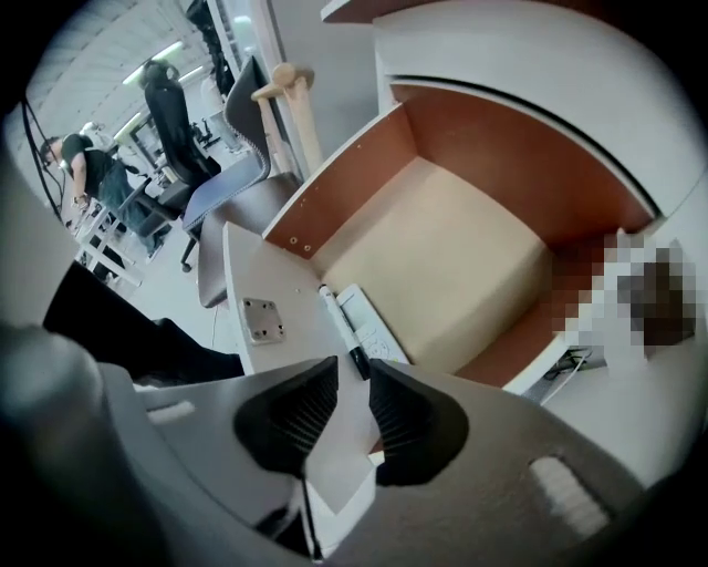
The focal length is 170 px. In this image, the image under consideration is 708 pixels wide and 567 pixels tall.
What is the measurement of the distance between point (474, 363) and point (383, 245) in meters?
0.179

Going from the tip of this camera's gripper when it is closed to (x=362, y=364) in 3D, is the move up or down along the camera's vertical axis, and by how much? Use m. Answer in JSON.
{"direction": "down", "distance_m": 0.042}

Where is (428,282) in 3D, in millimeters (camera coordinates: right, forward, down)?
(90, 189, 5)

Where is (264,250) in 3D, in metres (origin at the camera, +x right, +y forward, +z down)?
(-0.110, 0.194, -0.035)

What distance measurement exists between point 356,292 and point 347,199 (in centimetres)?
13.5

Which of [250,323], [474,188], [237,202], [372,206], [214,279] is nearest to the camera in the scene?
[250,323]

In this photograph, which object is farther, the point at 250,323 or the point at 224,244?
the point at 224,244

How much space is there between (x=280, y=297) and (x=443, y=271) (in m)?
0.182

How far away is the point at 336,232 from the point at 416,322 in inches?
7.15

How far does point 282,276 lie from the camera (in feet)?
0.613

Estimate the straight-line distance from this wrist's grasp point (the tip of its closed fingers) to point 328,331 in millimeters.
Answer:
77

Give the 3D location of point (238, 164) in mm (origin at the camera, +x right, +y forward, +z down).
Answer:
(-490, 551, -489)

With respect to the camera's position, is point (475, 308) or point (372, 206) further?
point (372, 206)

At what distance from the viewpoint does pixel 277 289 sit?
163mm

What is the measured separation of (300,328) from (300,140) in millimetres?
238

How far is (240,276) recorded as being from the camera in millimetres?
134

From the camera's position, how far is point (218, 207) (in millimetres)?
421

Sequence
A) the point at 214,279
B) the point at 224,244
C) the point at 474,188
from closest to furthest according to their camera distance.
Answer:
the point at 224,244 < the point at 474,188 < the point at 214,279

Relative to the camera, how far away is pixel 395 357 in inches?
6.99

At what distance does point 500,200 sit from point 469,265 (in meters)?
0.094

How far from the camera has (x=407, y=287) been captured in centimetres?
19.9

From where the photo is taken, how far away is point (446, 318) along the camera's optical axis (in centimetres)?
17.2

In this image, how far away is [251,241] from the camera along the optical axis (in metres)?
0.184

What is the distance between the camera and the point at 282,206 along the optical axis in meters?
0.371

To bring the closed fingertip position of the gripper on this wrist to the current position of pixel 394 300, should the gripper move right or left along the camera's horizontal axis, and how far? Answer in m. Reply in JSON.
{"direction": "right", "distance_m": 0.058}

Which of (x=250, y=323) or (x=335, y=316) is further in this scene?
(x=335, y=316)

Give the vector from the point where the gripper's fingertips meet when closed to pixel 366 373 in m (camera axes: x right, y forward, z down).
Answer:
(0.022, 0.063, 0.051)
